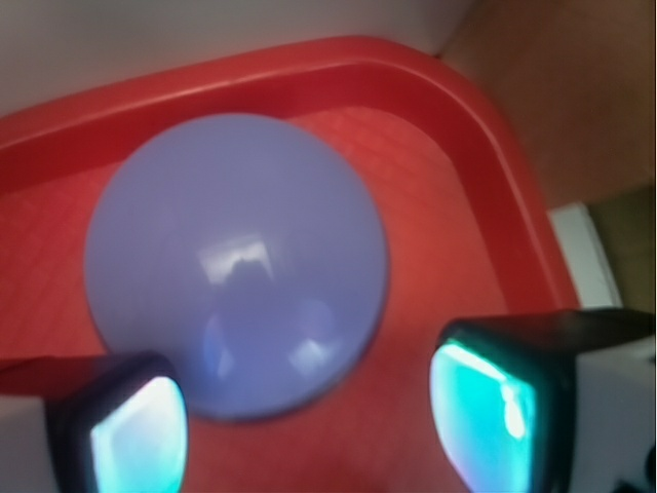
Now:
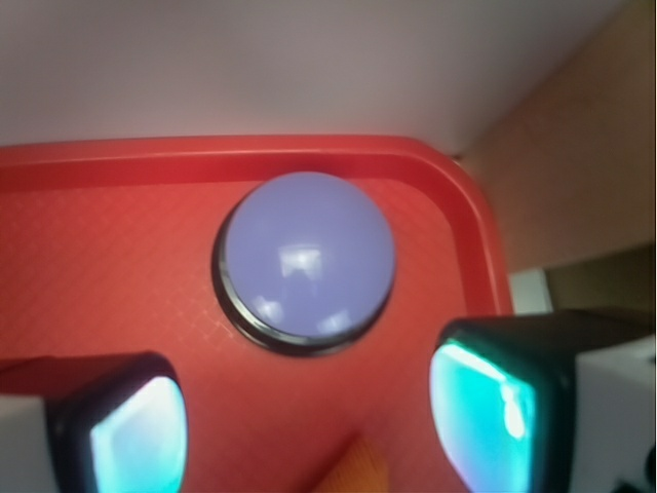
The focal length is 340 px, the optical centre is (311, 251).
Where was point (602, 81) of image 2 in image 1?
out of view
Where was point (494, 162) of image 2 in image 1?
[498, 49]
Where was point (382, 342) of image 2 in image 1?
[388, 350]
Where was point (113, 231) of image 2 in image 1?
out of view
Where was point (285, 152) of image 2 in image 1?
[174, 98]
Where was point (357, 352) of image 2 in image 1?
[356, 374]
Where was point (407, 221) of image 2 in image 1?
[386, 165]
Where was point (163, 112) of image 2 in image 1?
out of view
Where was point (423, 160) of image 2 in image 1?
[393, 66]
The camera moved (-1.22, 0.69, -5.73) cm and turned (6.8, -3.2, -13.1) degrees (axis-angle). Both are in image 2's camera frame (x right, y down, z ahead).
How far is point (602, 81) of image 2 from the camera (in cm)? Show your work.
Same point in image 1: out of view, so can't triangulate
Estimated depth ≈ 10.6 cm
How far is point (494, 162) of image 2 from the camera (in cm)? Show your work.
Same point in image 1: (498, 49)
Lens distortion: too large to triangulate
Estimated depth ≈ 16.0 cm
